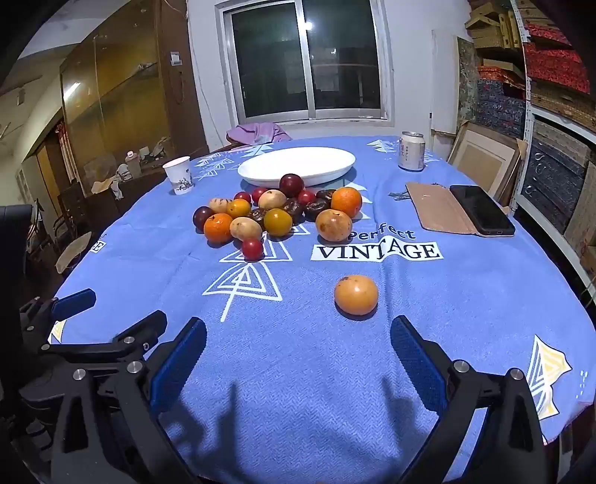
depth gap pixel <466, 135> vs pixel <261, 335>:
905mm
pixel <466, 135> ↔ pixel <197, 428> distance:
1819mm
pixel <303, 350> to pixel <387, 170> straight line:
457mm
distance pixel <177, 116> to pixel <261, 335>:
1511mm
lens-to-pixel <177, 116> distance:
1109mm
